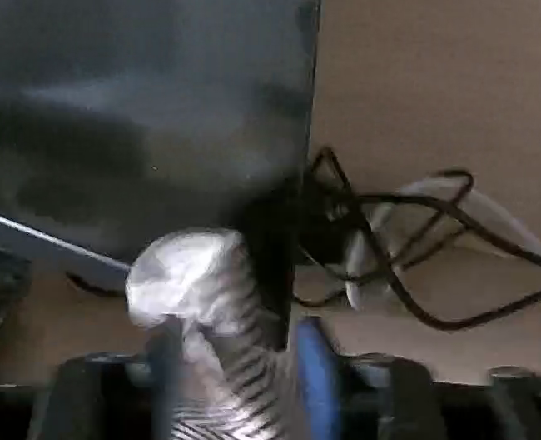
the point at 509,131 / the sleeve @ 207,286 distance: 290 mm
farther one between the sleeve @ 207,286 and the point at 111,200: the point at 111,200
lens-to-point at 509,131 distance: 375 mm
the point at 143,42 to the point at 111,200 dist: 71 mm
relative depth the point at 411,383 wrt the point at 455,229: -320 mm
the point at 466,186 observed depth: 397 mm
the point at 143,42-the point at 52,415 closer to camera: the point at 52,415
